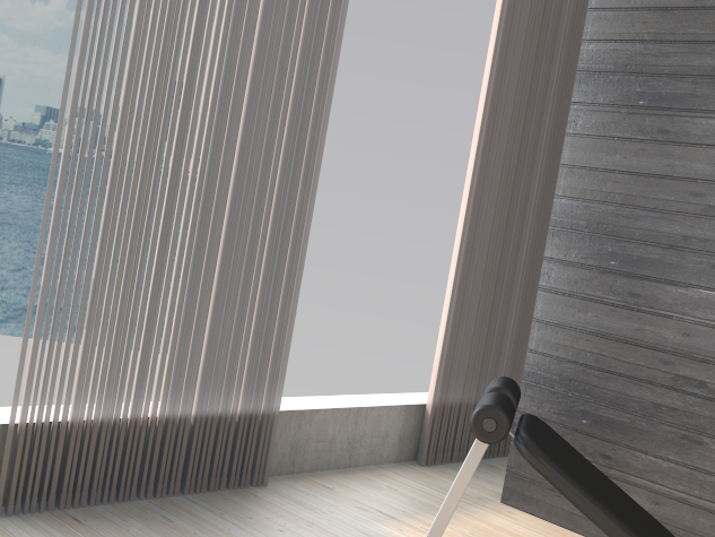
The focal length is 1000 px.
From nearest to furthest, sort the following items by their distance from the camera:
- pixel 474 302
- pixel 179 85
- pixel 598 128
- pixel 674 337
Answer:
pixel 179 85, pixel 674 337, pixel 598 128, pixel 474 302

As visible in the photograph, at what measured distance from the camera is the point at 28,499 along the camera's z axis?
3047 mm

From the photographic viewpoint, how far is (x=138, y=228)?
317 cm

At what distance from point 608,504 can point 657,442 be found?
1.72 metres

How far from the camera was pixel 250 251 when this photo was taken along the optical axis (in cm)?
353

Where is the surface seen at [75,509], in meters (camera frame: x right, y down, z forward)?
(-0.89, 0.76, 3.17)

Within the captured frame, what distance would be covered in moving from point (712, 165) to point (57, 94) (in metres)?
29.9

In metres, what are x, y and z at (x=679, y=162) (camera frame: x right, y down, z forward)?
(1.18, -0.39, 3.71)

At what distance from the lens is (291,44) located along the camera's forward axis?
11.5 ft

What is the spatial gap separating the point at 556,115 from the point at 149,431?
2.55 meters

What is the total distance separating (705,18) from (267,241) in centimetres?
180

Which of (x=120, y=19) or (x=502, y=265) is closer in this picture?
(x=120, y=19)

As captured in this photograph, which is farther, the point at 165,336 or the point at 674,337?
the point at 674,337

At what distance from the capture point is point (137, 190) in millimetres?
3203

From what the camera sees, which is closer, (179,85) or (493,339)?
(179,85)

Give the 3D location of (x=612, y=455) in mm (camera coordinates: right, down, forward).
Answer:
(954, 696, 3815)

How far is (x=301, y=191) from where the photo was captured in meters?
3.68

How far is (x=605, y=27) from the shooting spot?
3.94m

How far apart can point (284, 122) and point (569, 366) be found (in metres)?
1.47

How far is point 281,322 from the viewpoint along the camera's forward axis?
12.1 ft

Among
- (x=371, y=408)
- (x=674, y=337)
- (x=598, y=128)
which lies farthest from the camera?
(x=371, y=408)

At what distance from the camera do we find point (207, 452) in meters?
3.56

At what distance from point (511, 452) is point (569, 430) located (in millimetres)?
291
